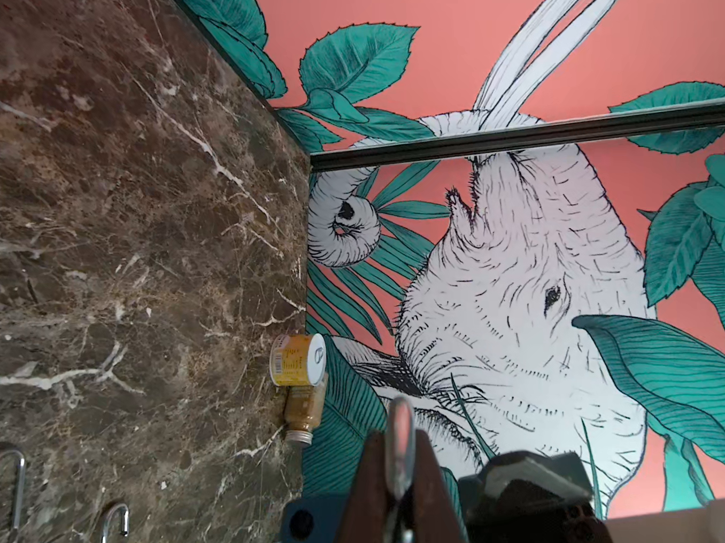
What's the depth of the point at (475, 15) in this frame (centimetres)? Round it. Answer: 47
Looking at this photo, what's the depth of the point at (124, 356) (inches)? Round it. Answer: 14
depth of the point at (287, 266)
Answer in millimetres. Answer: 647
